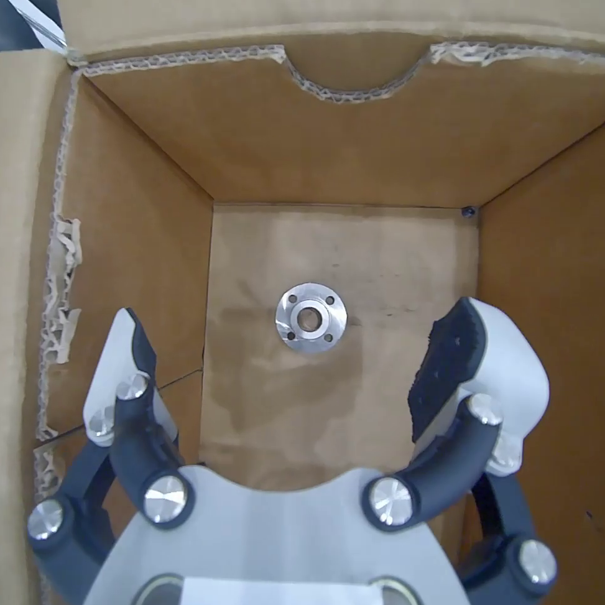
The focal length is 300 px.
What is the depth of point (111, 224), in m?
0.138
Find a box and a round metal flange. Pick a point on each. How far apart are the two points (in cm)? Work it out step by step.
Box: pixel (224, 145), depth ≈ 16.4 cm
Round metal flange: pixel (310, 314), depth ≈ 24.4 cm
Offset across the image ≈ 11.2 cm
Depth offset = 24.4 − 16.4 = 8.0 cm
Straight-line distance = √(offset across the image² + depth offset²) = √(11.2² + 8.0²) = 13.8 cm
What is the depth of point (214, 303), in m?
0.255
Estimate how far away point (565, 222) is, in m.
0.138
